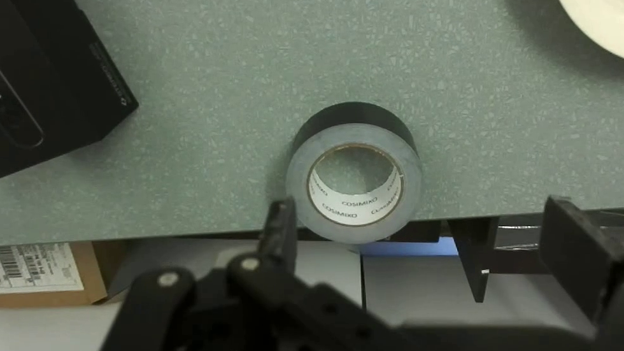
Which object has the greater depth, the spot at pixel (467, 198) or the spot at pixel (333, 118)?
the spot at pixel (467, 198)
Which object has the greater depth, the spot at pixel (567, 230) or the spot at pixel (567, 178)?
the spot at pixel (567, 178)
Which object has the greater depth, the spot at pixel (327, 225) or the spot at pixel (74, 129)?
the spot at pixel (327, 225)
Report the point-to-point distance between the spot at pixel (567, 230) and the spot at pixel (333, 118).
26.1 cm
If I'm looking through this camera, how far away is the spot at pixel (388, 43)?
38.3 cm
